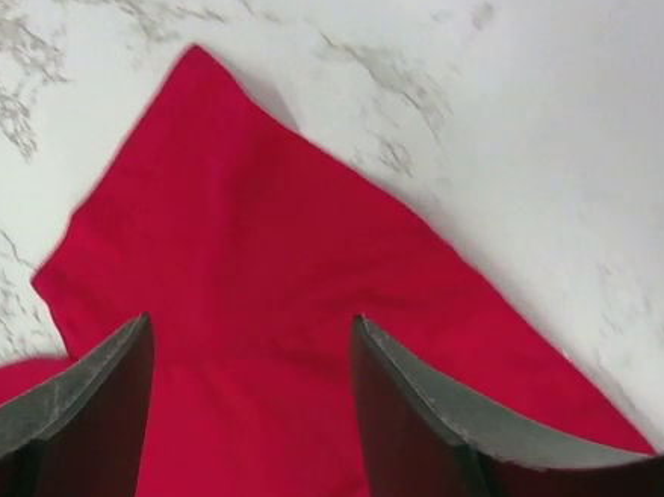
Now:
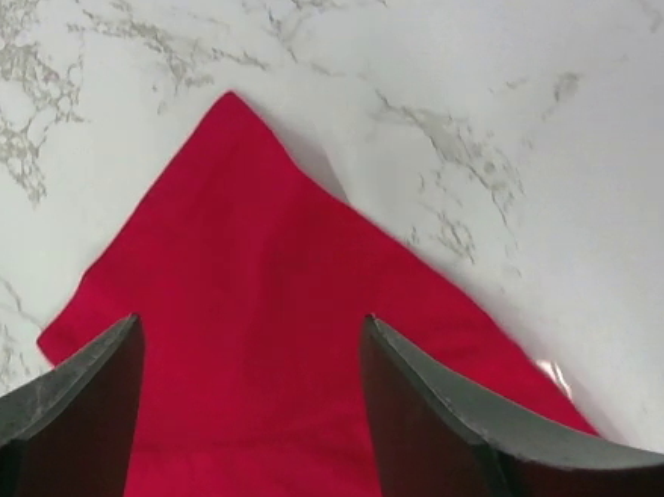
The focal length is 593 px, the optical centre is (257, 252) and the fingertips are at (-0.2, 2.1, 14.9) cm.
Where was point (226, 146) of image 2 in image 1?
[192, 93]
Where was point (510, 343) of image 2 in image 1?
[445, 245]
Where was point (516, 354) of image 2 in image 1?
[450, 254]
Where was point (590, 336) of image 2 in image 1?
[514, 235]
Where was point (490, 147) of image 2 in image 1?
[421, 73]
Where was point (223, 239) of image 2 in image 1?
[192, 175]
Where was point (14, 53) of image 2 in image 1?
[5, 26]
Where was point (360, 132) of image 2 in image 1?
[308, 69]
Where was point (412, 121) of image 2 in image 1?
[352, 57]
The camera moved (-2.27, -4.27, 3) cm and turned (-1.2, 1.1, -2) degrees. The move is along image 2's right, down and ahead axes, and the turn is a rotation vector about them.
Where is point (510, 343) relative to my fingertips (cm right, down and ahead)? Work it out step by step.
Same point in image 1: (445, 245)
Lens distortion: small
Corrected for the turn = (445, 245) rotated by (1.2, -1.1, 2) degrees = (433, 239)
Shift in y = 239 - 343 = -104 px
Pixels from centre = 239 - 252 = -13 px
Depth = (focal length * move down - pixels from centre * move ahead) / shift = (593 * (-4.27) - (-13) * 3) / (-104) = (-2532.11 - (-39)) / (-104) = -2493.11 / (-104) = 24.0 cm
Right of the camera = (x - centre x) * depth / focal length = (510 - 257) * 24.0 / 593 = 10.2 cm
Down from the camera = (y - centre y) * depth / focal length = (343 - 252) * 24.0 / 593 = 3.7 cm
From the fingertips = (right, down, depth) - fingertips = (10.2, 3.7, 24.0) - (-0.2, 2.1, 14.9) = (10.4, 1.6, 9.1) cm
Between the fingers? no
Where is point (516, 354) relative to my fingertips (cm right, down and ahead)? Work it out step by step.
Same point in image 1: (450, 254)
Lens distortion: small
Corrected for the turn = (450, 254) rotated by (1.2, -1.1, 2) degrees = (438, 248)
Shift in y = 248 - 354 = -106 px
Pixels from centre = 248 - 252 = -4 px
Depth = (focal length * move down - pixels from centre * move ahead) / shift = (593 * (-4.27) - (-4) * 3) / (-106) = (-2532.11 - (-12)) / (-106) = -2520.11 / (-106) = 23.8 cm
Right of the camera = (x - centre x) * depth / focal length = (516 - 257) * 23.8 / 593 = 10.4 cm
Down from the camera = (y - centre y) * depth / focal length = (354 - 252) * 23.8 / 593 = 4.1 cm
From the fingertips = (right, down, depth) - fingertips = (10.4, 4.1, 23.8) - (-0.2, 2.1, 14.9) = (10.6, 2.0, 8.9) cm
Between the fingers? no
